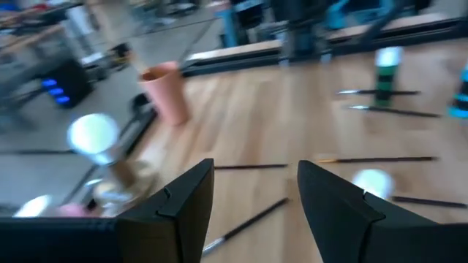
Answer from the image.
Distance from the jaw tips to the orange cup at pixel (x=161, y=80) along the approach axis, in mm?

374

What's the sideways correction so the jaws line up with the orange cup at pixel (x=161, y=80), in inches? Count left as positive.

6

